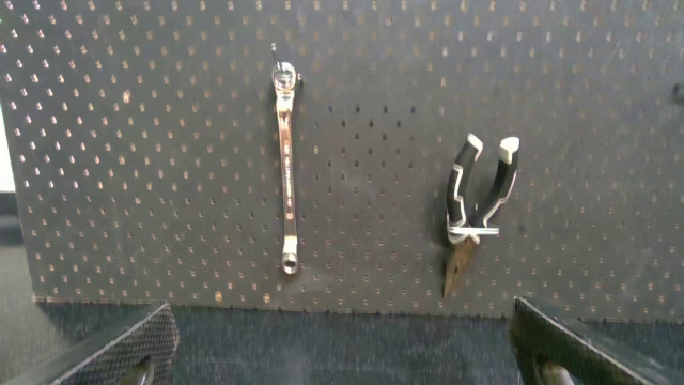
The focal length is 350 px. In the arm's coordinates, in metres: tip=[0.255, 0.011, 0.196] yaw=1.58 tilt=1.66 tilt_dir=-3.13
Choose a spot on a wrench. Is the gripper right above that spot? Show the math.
Wrench: pixel (285, 169)
Spot straight below the gripper: below the image
Gap right in the image ≈ -0.063 m
Gap up in the image ≈ 0.238 m
Image right, in the arm's axes = (cos(yaw), sin(yaw)) = (cos(1.58), sin(1.58)) = (-0.009, 1.000)
Image up, in the arm's axes = (-sin(yaw), cos(yaw)) = (-1.000, -0.009)
Move = gap right · image right + gap up · image up = -0.063 · (-0.009, 1.000) + 0.238 · (-1.000, -0.009) = (-0.237, -0.065) m
Target = tip + move = (0.255, 0.011) + (-0.237, -0.065) = (0.018, -0.054) m
Distance to move = √((-0.237)² + (-0.065)²) = 0.246 m
Lined up (within 0.02 m)? 0.246 ≥ 0.02, so no
